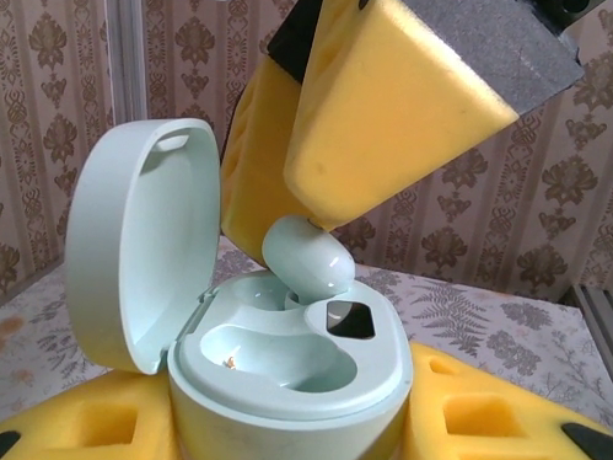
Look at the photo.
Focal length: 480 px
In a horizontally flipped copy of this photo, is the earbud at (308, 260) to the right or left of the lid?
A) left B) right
A
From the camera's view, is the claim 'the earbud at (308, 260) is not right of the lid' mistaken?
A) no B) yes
B
